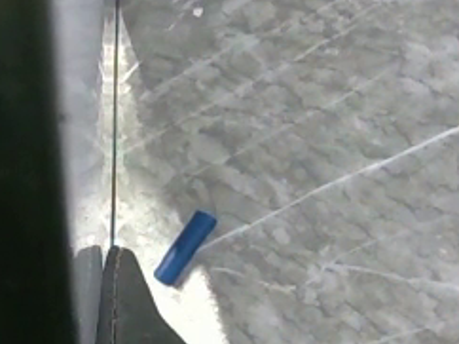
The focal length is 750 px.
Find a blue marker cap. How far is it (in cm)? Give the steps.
Location: (198, 229)
Opposite edges: (162, 282), (207, 215)
Apparent size = √((207 - 162)² + (282 - 215)²) = 81 px
Actual size ≈ 4.1 cm
Depth = focal length × actual size / apparent size = 750 × 4.1 / 81 = 38.0 cm
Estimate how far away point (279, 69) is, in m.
0.383
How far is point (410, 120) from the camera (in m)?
0.329
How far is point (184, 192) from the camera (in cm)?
39.3
